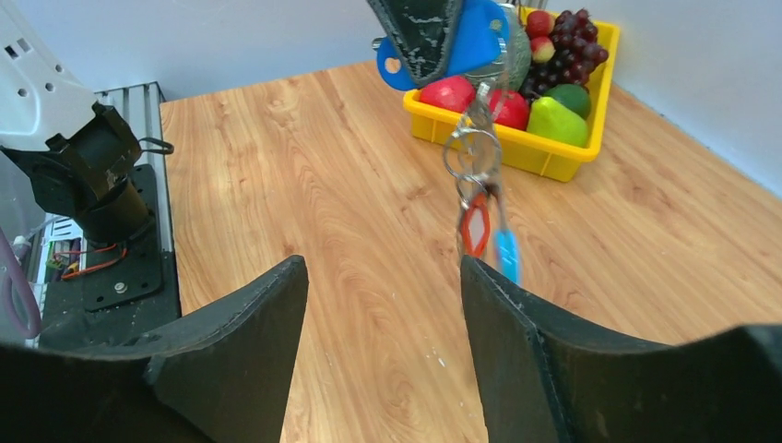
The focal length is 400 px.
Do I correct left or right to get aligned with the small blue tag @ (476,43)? right
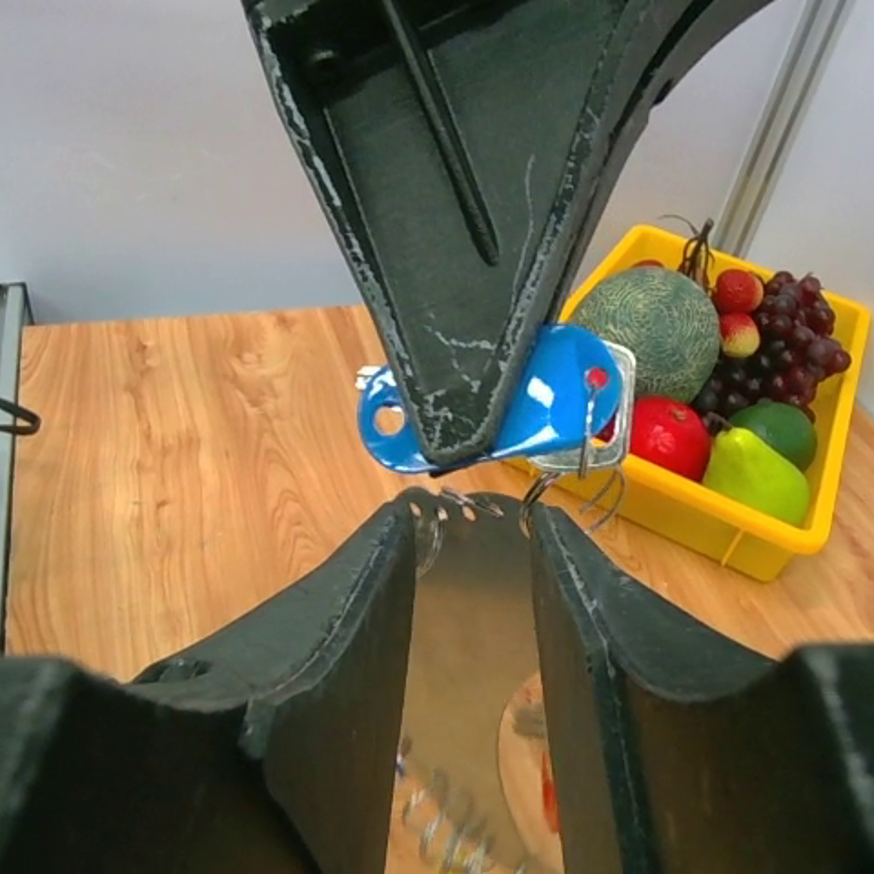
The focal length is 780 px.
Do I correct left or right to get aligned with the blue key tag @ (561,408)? right
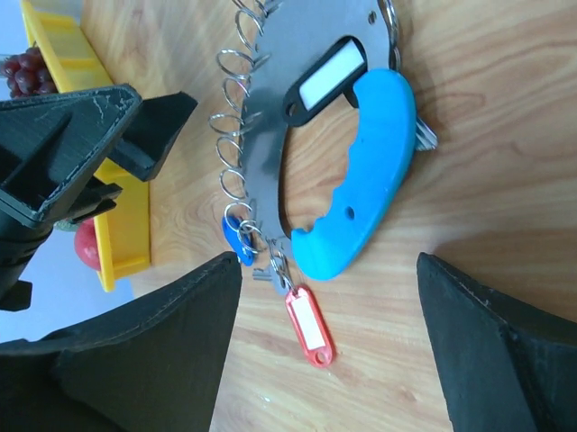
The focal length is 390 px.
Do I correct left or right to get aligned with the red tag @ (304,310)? left
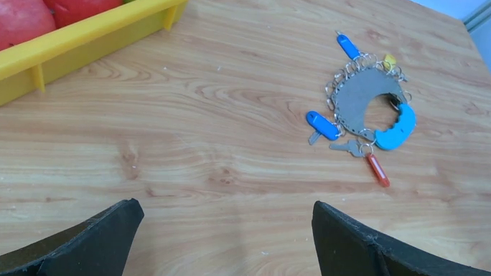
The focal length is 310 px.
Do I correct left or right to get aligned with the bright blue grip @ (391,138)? right
